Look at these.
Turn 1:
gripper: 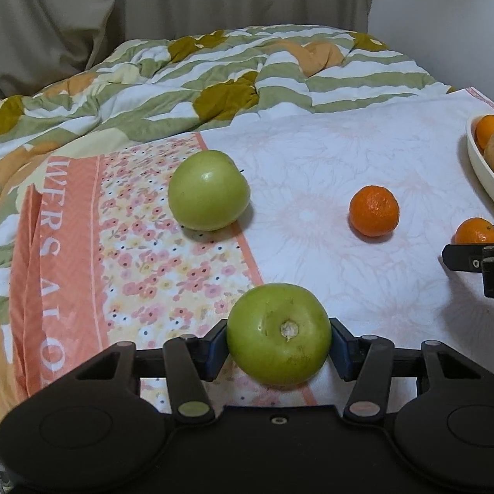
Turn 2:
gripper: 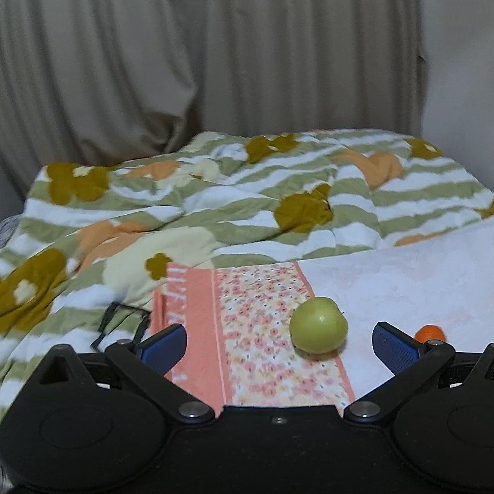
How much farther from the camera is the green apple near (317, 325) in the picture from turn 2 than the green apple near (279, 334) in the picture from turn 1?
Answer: 13.4 cm
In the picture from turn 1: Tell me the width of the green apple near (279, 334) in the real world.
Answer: ~4.8 cm
